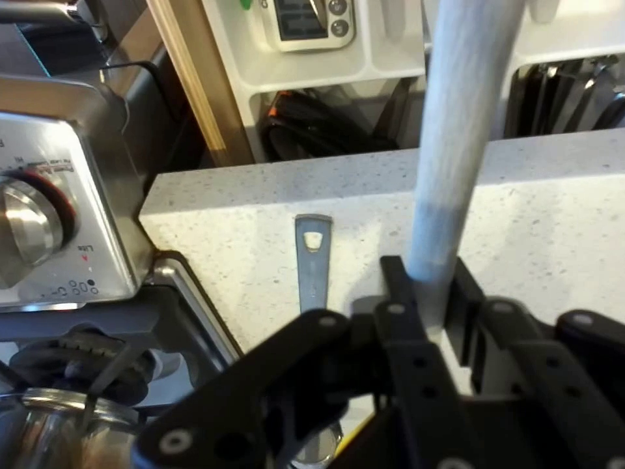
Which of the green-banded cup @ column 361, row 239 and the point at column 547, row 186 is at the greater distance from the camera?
No green-banded cup visible

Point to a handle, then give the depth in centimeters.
column 461, row 118, 10.6 cm

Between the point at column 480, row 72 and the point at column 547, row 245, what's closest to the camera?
The point at column 480, row 72

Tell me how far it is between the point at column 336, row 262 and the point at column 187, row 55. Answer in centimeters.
15.6 cm

